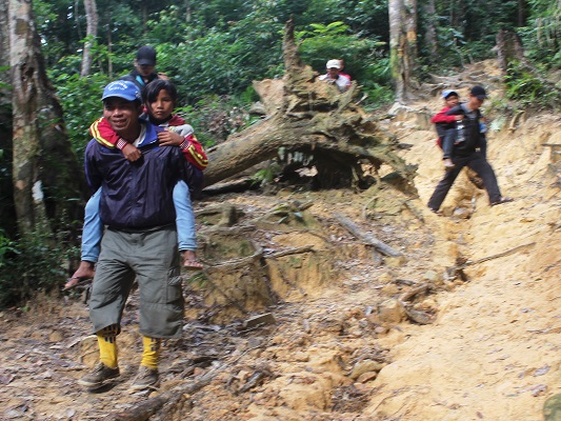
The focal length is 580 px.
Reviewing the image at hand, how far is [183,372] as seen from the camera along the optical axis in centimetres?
417

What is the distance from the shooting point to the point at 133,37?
20.2 m

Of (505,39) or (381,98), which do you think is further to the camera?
(381,98)

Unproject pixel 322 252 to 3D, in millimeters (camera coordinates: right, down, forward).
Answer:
(469, 463, 6504)

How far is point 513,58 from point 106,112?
29.8 feet

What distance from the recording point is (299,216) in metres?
7.10

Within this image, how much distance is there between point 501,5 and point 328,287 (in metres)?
14.9

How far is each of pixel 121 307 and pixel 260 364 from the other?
1.11 metres

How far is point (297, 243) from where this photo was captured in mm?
6686

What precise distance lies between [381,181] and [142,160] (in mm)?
5388

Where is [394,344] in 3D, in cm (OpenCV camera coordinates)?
(94, 111, 483)

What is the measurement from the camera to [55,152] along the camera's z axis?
583 centimetres

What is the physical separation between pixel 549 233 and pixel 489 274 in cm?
72

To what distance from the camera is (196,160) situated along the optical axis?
3.83m

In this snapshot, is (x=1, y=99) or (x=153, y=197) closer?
(x=153, y=197)

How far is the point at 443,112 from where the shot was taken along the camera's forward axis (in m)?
7.90

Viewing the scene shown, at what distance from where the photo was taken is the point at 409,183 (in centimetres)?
862

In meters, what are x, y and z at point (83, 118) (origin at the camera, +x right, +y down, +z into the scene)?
(-2.28, -1.07, 6.70)

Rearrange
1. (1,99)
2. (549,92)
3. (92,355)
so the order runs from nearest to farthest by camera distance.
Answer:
(92,355)
(1,99)
(549,92)

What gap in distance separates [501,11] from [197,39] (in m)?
9.19

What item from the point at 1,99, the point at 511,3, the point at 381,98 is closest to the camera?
the point at 1,99

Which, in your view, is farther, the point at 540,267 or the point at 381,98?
the point at 381,98

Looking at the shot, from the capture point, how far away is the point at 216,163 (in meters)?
8.00
